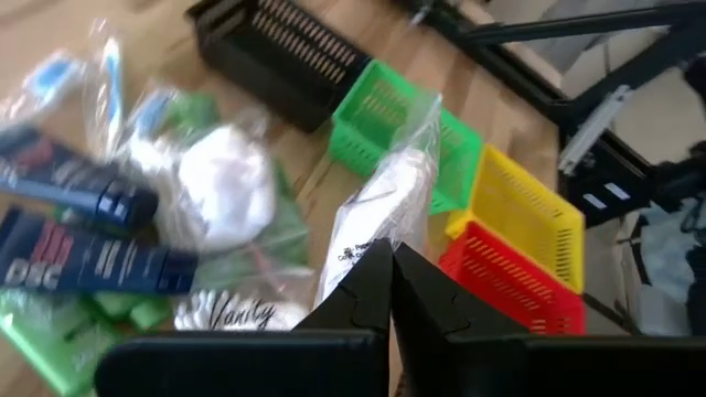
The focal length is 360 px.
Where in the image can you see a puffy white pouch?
(221, 193)

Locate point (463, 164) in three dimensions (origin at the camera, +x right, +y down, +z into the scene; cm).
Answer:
(12.0, -4.1, 39.5)

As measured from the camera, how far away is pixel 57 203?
208 millimetres

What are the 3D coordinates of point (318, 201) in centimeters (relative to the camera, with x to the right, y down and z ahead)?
(-3.5, 0.0, 34.0)

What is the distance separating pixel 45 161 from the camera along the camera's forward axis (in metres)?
0.214

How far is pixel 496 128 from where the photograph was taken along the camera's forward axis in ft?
1.766

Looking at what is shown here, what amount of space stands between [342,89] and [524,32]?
0.336 m

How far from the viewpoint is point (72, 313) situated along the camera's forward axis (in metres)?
0.199

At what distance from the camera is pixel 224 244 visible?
0.801 feet

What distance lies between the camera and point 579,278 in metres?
0.379

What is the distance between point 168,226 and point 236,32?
24.8 cm

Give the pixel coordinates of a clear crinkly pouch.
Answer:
(381, 215)

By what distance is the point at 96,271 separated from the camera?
0.196 metres

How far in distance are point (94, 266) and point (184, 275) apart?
4.7 centimetres

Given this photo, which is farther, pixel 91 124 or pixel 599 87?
pixel 599 87

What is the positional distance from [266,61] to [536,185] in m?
0.341

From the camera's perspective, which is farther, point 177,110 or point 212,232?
point 177,110

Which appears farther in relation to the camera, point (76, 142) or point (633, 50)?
point (633, 50)

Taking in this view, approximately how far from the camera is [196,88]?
33.4cm
